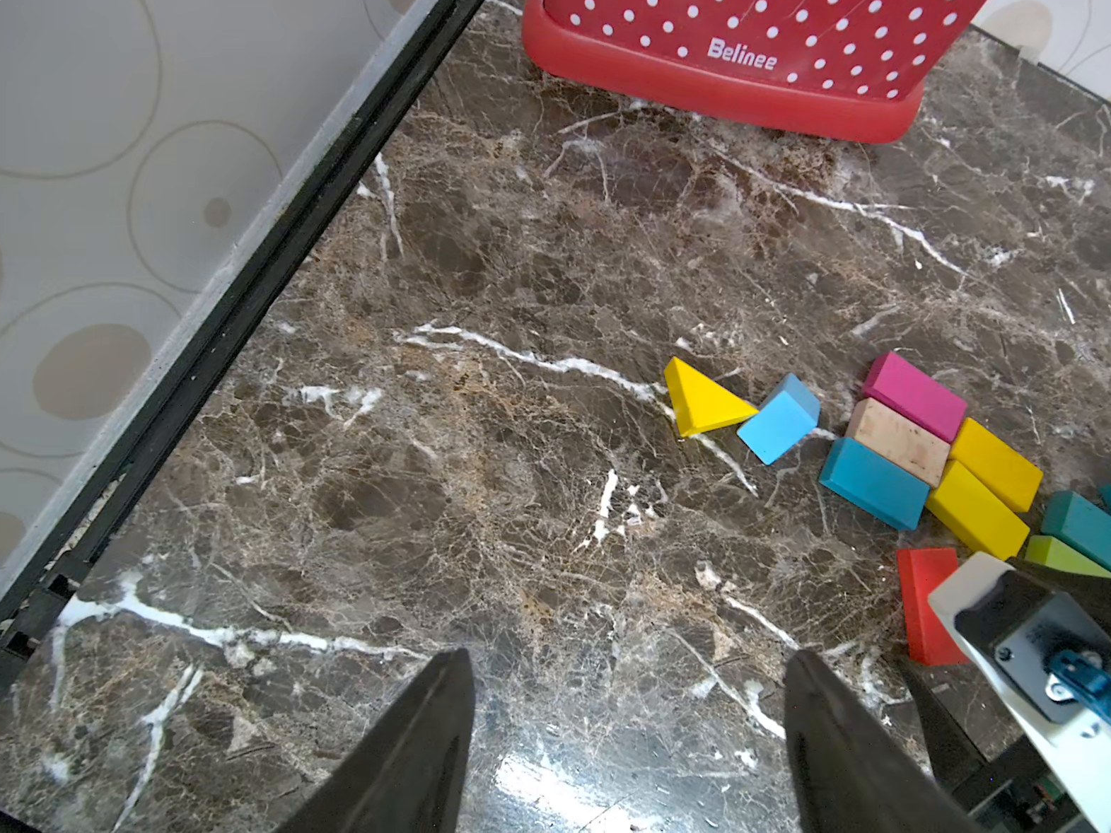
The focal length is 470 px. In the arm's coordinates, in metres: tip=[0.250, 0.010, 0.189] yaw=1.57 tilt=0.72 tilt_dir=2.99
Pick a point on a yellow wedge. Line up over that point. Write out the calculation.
Yellow wedge: pixel (704, 404)
Spot straight below the gripper: (582, 585)
Offset right in the picture ~ 0.066 m
Offset up in the picture ~ 0.093 m
Picture right, in the arm's axes = (cos(yaw), sin(yaw)) = (cos(1.57), sin(1.57)) = (0.001, 1.000)
Picture up, in the arm's axes = (-sin(yaw), cos(yaw)) = (-1.000, 0.001)
Move = offset right * picture right + offset up * picture up = 0.066 * (0.001, 1.000) + 0.093 * (-1.000, 0.001) = (-0.093, 0.066) m
Goal = tip + move = (0.250, 0.010) + (-0.093, 0.066) = (0.157, 0.076) m
Distance to move = sqrt((-0.093)**2 + 0.066**2) = 0.114 m
Lined up before the move (within 0.02 m)? 0.114 >= 0.02, so no
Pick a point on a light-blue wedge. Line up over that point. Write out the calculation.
Light-blue wedge: pixel (782, 421)
Spot straight below the gripper: (582, 585)
Offset right in the picture ~ 0.117 m
Offset up in the picture ~ 0.088 m
Picture right, in the arm's axes = (cos(yaw), sin(yaw)) = (cos(1.57), sin(1.57)) = (0.001, 1.000)
Picture up, in the arm's axes = (-sin(yaw), cos(yaw)) = (-1.000, 0.001)
Move = offset right * picture right + offset up * picture up = 0.117 * (0.001, 1.000) + 0.088 * (-1.000, 0.001) = (-0.088, 0.117) m
Goal = tip + move = (0.250, 0.010) + (-0.088, 0.117) = (0.162, 0.127) m
Distance to move = sqrt((-0.088)**2 + 0.117**2) = 0.146 m
Lined up before the move (within 0.02 m)? 0.146 >= 0.02, so no
